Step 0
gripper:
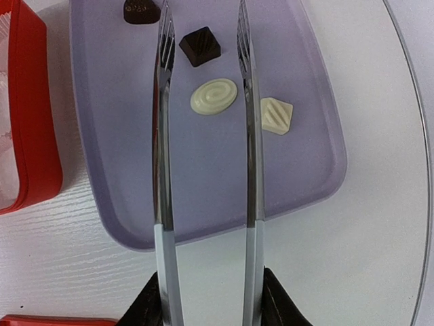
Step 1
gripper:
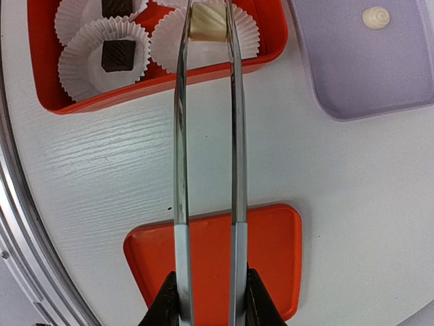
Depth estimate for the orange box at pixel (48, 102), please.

Close to 13.8cm.

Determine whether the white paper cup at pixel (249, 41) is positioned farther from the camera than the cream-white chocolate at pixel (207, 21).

Yes

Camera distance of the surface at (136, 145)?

The depth is 20.2cm.

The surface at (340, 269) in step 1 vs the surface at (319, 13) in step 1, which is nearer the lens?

It looks like the surface at (319, 13) in step 1 is nearer.

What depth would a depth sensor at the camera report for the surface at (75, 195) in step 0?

Looks like 17.4cm.

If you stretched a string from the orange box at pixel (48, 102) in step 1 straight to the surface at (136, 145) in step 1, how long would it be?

I'd say 8.7cm.

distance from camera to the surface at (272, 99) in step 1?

Around 20.0cm.

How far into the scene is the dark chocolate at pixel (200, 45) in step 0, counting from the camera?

The camera is 16.8cm from the dark chocolate at pixel (200, 45) in step 0.

